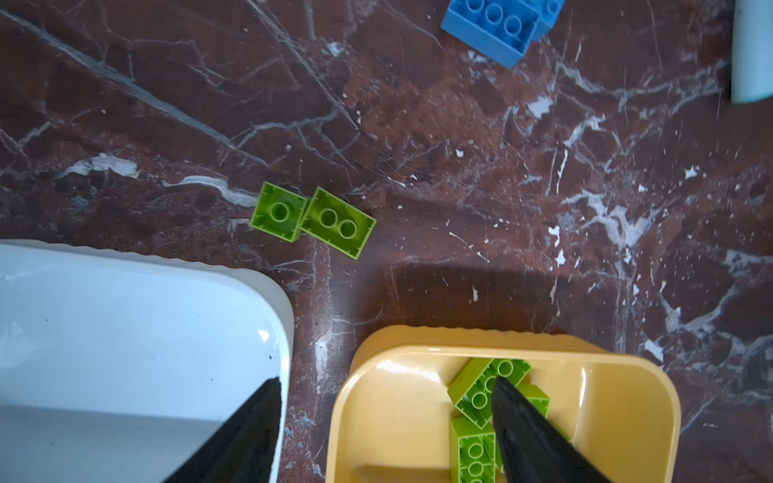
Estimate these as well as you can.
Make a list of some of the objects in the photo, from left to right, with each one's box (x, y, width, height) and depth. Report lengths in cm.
- green toy brick: [250, 182, 59, 60], 19.7 cm
- green toy brick: [301, 188, 75, 72], 20.1 cm
- yellow plastic bin: [327, 326, 354, 157], 23.4 cm
- blue toy brick: [441, 0, 122, 68], 19.9 cm
- green toy brick: [448, 358, 83, 71], 21.9 cm
- green toy brick: [450, 417, 46, 66], 22.6 cm

